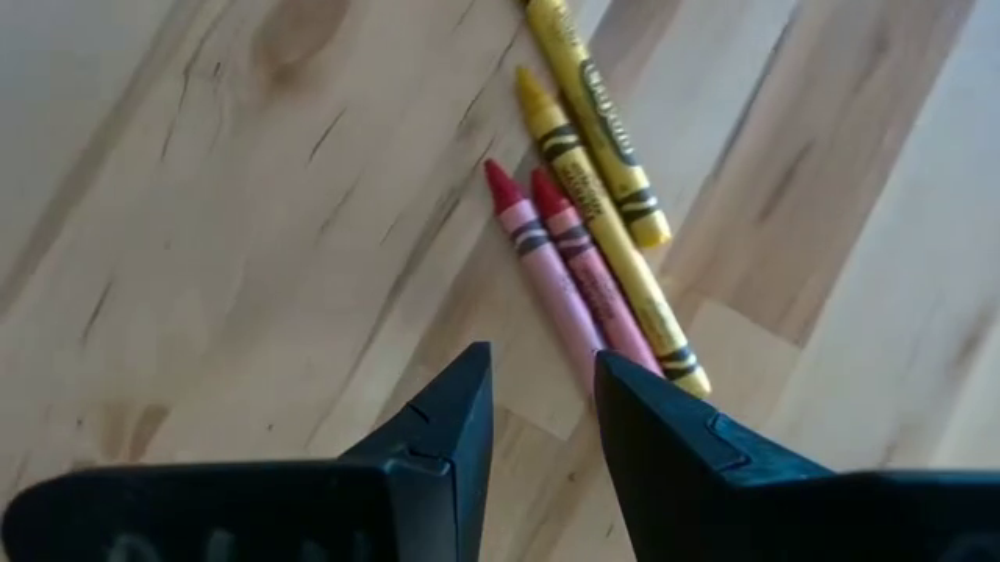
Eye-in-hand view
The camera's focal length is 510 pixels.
Operator: How far do the fingertips need to slide left or right to match up with the pink crayon at x=542, y=264 in cm?
Robot: left 0.2cm
Operator: How far do the fingertips need to slide left or right to match up with the yellow Crayola crayon at x=585, y=77 in cm?
Robot: right 0.9cm
Operator: how far is the pink crayon at x=542, y=264 off the gripper line vertically in the hand cam
Measure in cm.
Robot: up 1.5cm
Operator: Suppose you drive the end effector forward by 2cm. Would you still come up short of the yellow Crayola crayon at x=585, y=77?
(A) Yes (B) No
Robot: A
